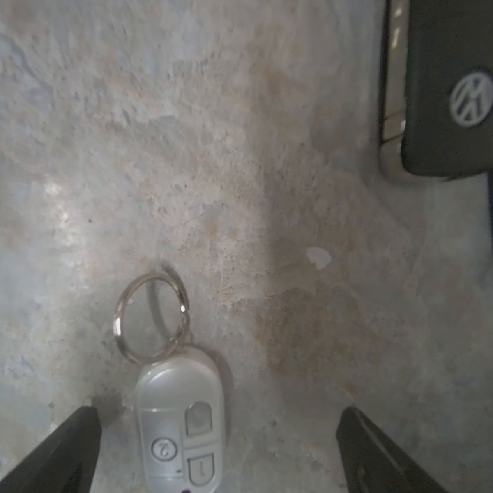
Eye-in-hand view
How far sideways must you move the gripper to be aligned with the white remote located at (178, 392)?
-> 1.3 cm left.
